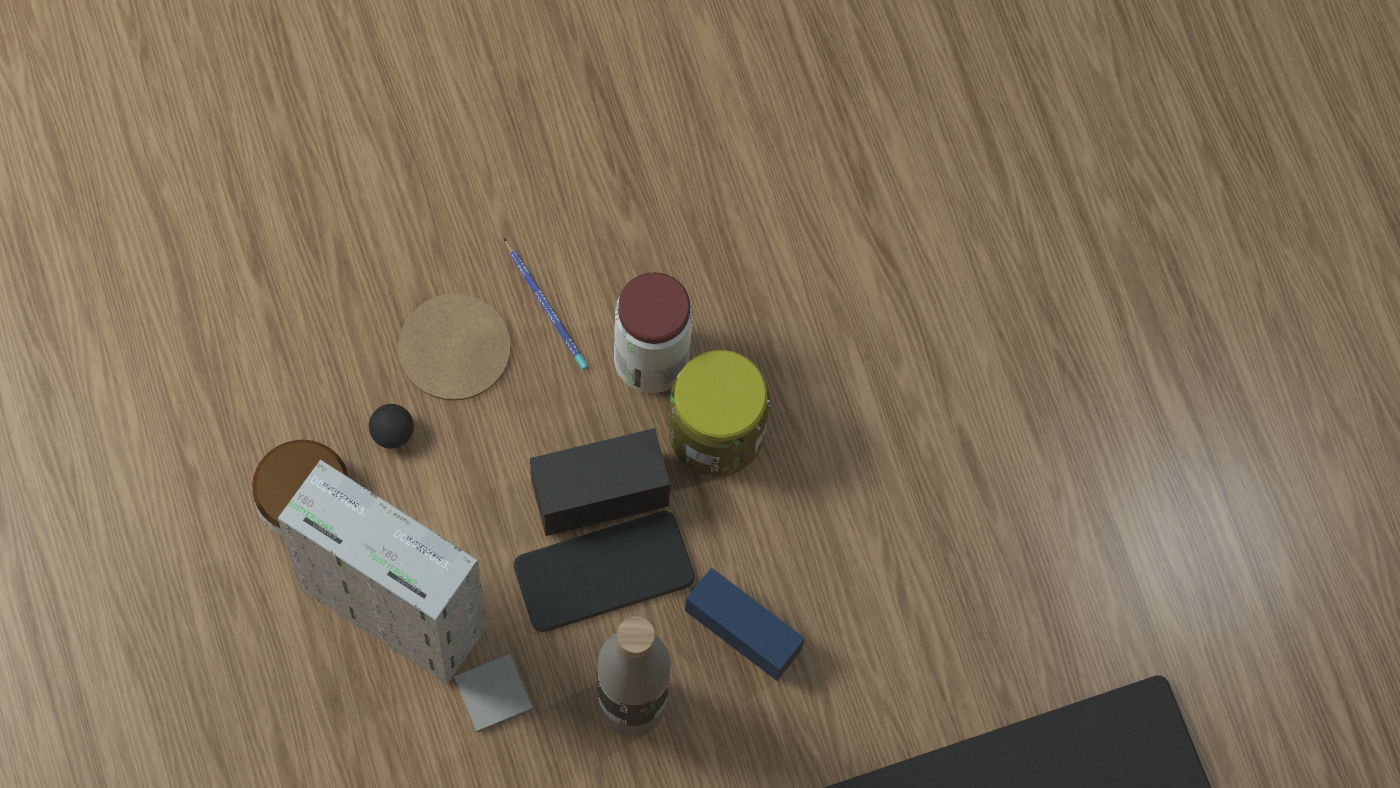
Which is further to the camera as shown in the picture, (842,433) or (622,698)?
(842,433)

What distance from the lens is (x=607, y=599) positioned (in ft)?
9.28

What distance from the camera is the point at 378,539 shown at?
8.610ft

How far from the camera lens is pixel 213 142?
9.730 feet

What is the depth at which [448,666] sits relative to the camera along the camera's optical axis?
2.77 metres

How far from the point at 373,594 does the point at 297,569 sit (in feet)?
0.41

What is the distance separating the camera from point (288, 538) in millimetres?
2671

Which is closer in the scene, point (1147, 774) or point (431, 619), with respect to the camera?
point (431, 619)

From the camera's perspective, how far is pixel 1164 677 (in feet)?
9.25

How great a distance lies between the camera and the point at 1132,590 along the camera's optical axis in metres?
2.85

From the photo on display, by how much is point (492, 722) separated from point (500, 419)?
27.8 cm

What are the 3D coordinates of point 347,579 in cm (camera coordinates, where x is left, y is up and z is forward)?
(29.1, -15.3, 267.2)

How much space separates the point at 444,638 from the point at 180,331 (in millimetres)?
427

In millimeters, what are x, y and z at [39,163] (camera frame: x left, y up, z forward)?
(603, 210, 2953)

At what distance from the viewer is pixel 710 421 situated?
278.1 centimetres

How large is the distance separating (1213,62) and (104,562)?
3.665 feet
